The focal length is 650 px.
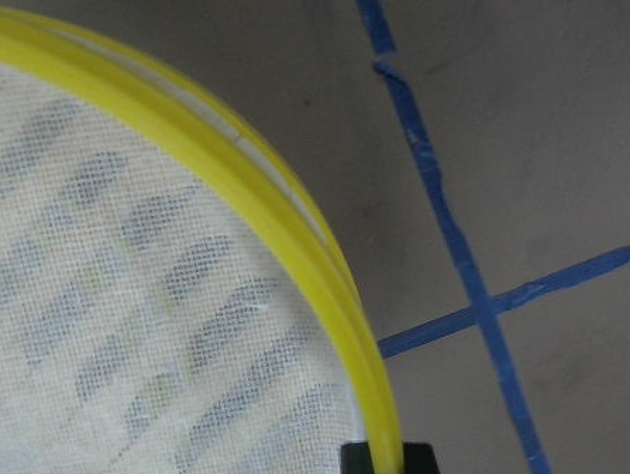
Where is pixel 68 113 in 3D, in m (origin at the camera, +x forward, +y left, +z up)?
(0.145, 0.054, 0.027)

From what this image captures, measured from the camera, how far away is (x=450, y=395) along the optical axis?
0.328 meters

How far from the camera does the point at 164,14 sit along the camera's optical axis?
299 millimetres

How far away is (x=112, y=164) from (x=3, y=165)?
0.98 inches

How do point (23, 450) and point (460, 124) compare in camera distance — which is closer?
point (23, 450)

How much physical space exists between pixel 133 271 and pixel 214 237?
0.022m

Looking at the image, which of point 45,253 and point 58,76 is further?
point 45,253

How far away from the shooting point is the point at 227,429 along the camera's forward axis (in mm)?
164

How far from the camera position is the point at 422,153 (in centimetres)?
31.0

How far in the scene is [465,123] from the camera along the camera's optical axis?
0.307 meters

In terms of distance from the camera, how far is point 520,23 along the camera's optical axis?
301mm

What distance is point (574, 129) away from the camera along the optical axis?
307 mm

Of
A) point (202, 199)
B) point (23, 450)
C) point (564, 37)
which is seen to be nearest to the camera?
point (202, 199)

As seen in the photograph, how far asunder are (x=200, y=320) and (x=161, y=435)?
0.110 ft

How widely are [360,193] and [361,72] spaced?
5.6 cm

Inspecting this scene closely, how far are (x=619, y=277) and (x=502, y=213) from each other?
6.7cm

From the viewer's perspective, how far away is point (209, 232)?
0.492 feet

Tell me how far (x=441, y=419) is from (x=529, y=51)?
7.27 inches

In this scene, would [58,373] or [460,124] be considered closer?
[58,373]

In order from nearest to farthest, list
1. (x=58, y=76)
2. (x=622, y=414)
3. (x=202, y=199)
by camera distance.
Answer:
(x=58, y=76) → (x=202, y=199) → (x=622, y=414)

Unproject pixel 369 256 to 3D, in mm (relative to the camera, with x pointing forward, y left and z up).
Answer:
(317, -27, -9)

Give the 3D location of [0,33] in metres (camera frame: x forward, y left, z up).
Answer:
(0.111, 0.052, 0.034)

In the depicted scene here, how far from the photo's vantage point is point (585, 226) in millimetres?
314
